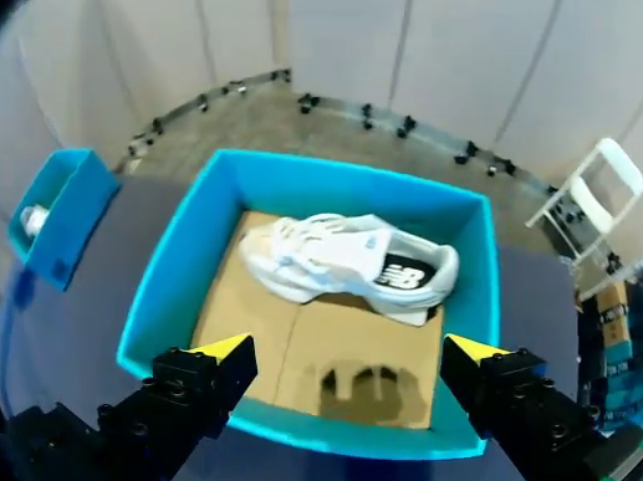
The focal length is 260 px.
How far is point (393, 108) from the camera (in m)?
1.767
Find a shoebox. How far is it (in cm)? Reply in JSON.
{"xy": [347, 384], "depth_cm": 30.7}
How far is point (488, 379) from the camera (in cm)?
7.3
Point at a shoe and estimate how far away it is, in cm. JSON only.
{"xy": [325, 254], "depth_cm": 28.8}
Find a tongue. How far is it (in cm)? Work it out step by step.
Position in the image: (361, 251)
Endpoints: (307, 254), (386, 254)
Span in the image = 386 − 307 = 79 px
Real span ≈ 8.7 cm
Depth = focal length × real span / span in the image = 260 × 8.7 / 79 = 28.6 cm
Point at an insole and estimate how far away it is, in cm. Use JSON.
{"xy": [402, 272], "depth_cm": 34.3}
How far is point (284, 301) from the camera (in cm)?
35.9
